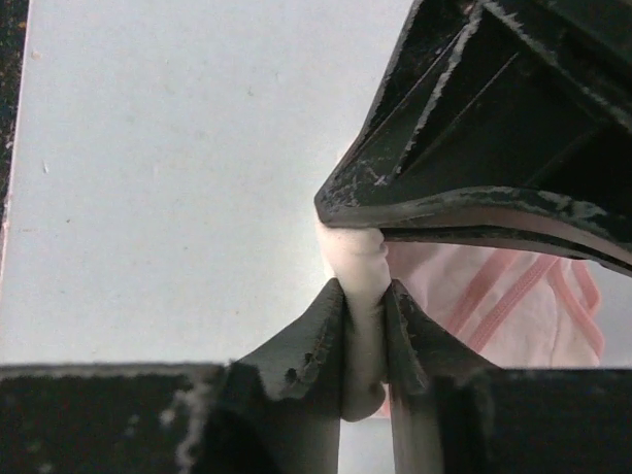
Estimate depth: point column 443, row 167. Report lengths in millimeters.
102 millimeters
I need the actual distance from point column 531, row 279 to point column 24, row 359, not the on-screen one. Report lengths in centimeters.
19 centimeters
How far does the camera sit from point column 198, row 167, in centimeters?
15 centimeters
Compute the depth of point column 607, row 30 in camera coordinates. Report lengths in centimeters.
5 centimeters
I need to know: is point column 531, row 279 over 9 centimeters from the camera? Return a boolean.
true
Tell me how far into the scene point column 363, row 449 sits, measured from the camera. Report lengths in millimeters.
177 millimeters
